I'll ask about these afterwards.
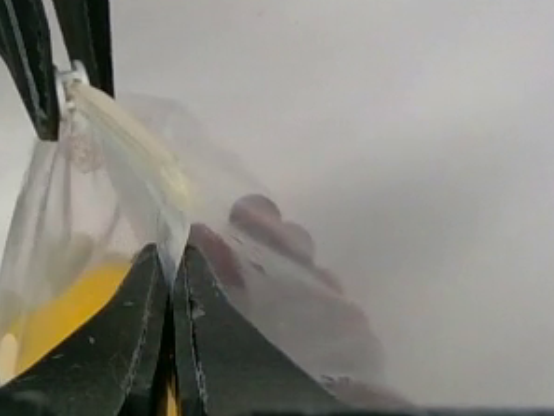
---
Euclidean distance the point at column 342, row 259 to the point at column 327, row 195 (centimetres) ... 4.8
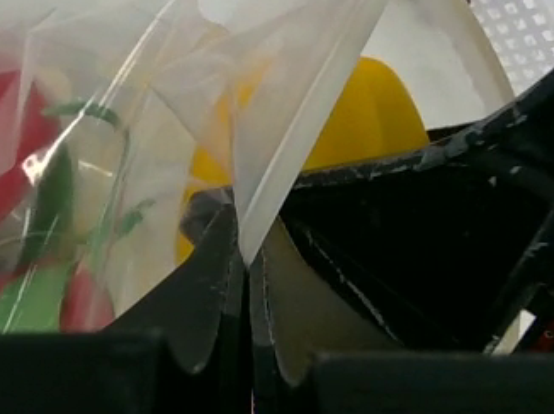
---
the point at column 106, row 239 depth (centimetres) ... 27.8
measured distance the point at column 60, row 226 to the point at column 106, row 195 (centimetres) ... 2.4
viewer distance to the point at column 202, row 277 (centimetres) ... 10.3
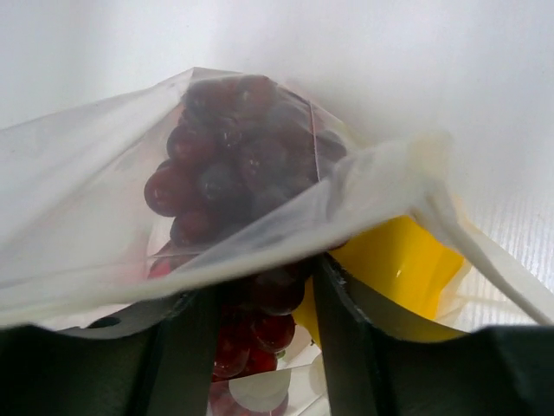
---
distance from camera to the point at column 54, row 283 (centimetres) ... 32.2
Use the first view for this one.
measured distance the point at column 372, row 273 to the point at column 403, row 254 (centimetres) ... 2.4
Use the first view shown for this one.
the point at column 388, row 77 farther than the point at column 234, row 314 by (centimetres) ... 43.8
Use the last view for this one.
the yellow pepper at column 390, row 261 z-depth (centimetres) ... 14.9
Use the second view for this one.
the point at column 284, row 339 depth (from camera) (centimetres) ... 8.0
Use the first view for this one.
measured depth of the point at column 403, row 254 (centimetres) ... 48.0
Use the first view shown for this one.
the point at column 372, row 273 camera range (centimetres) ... 47.6
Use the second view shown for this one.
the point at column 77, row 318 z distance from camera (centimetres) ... 25.9
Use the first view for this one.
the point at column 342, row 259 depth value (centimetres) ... 48.0
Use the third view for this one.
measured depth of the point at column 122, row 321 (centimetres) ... 7.4
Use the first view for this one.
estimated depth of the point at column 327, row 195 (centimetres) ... 50.1
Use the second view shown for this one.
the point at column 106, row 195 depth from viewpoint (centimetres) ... 28.4
